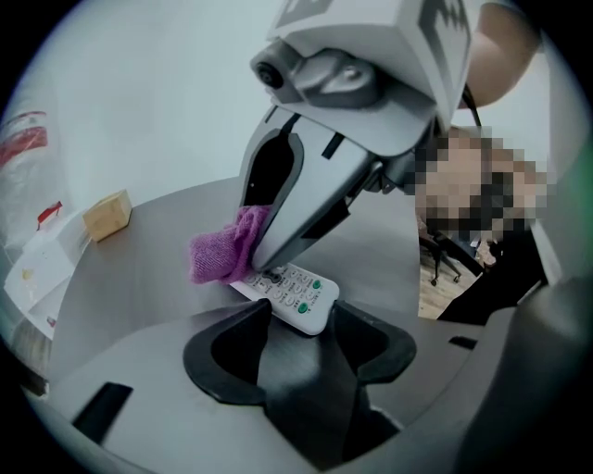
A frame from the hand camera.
Would you say point column 193, row 192 or point column 416, row 218 is farther from the camera?
point column 193, row 192

Would you say point column 320, row 170 or point column 250, row 216 is farther from the camera?
point column 250, row 216

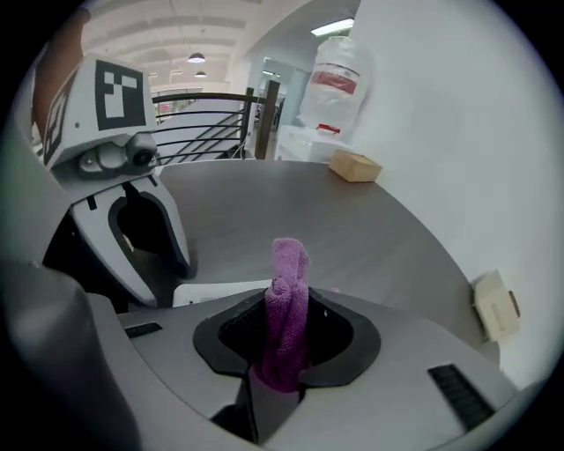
Would you say point column 190, row 114 or point column 219, row 213 is farther from the camera?
point column 190, row 114

Would you say point column 370, row 130 or point column 358, row 282 is farther from the camera?
point column 370, row 130

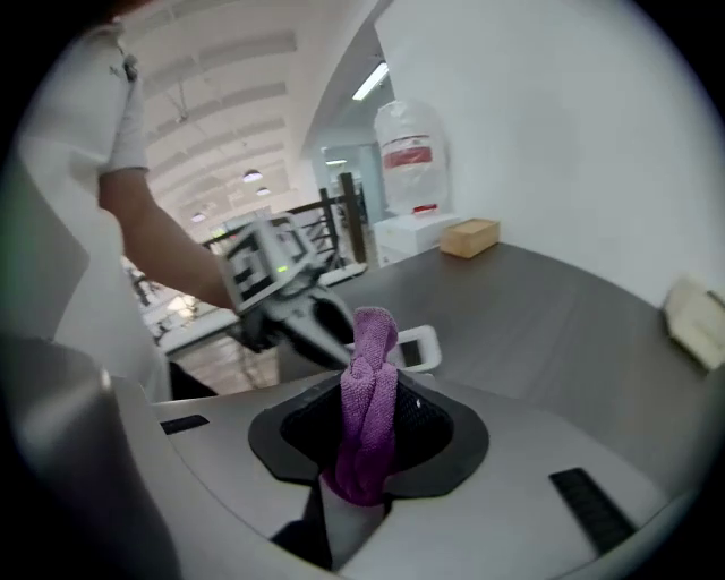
Would you say point column 421, row 241 or point column 381, row 316 is farther from the camera?
point column 421, row 241

Would you say point column 408, row 385 or point column 369, row 215 is farther from the camera?
point column 369, row 215

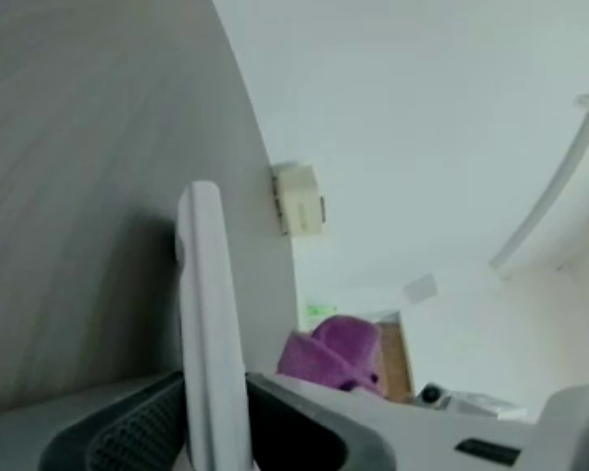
Would you say point column 71, row 133 or point column 390, row 97 is farther from the camera?
point column 390, row 97

Would you say point column 179, row 35 or point column 167, row 398 is farther from the camera?
point column 179, row 35

